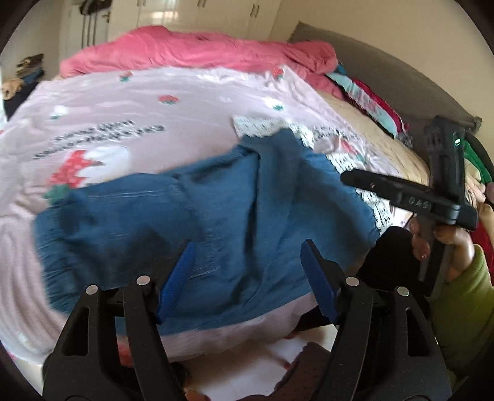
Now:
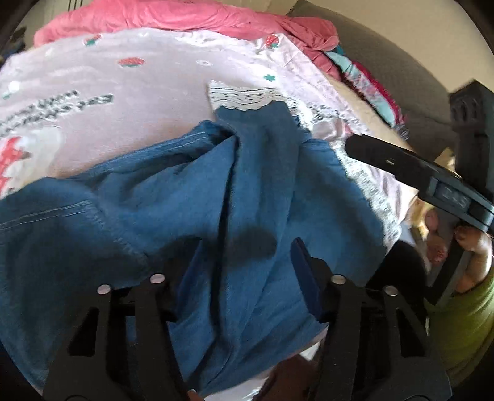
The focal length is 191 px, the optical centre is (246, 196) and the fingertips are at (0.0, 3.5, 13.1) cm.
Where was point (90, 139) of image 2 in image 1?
[155, 155]
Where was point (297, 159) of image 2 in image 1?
[300, 166]
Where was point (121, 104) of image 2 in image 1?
[172, 132]
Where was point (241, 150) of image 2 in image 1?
[262, 162]
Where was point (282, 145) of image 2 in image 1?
[290, 158]
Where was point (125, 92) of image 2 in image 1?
[171, 124]
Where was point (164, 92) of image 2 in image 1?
[201, 124]
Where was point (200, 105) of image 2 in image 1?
[229, 134]
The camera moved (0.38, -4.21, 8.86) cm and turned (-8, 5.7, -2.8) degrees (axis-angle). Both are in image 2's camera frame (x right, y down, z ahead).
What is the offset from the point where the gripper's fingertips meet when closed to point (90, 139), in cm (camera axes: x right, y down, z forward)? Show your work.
Match in image 1: (155, 155)
Lens distortion: too large to triangulate
Depth by eye ~ 13.6 cm
Right of the camera ~ -15.6 cm
Down from the camera ~ -5.7 cm
Offset = (right, down, depth) - fingertips = (-15.6, -5.7, 13.6) - (0.0, 3.5, 13.1) = (-15.6, -9.2, 0.5) cm
Would the fingertips close on that exact spot? no
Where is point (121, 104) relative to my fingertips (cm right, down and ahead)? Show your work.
Match in image 1: (172, 132)
Lens distortion: too large to triangulate
Depth by eye ~ 17.5 cm
Right of the camera ~ -15.3 cm
Down from the camera ~ -11.3 cm
Offset = (right, down, depth) - fingertips = (-15.3, -11.3, 17.5) - (0.0, 3.5, 13.1) = (-15.3, -14.8, 4.4) cm
Would the fingertips close on that exact spot? no
